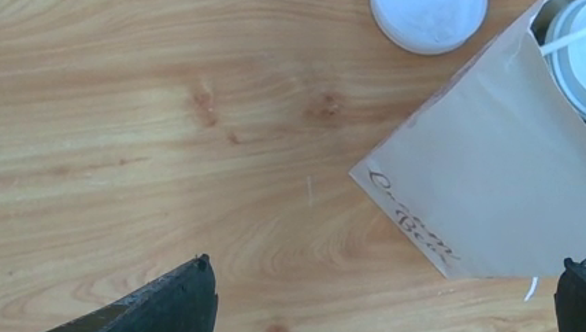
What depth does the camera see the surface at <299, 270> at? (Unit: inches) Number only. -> 16.9
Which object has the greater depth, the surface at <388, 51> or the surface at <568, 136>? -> surface at <388, 51>
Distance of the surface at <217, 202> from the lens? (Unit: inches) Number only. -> 17.0
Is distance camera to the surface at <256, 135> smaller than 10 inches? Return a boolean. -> False
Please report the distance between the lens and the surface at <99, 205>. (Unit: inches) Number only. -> 16.6
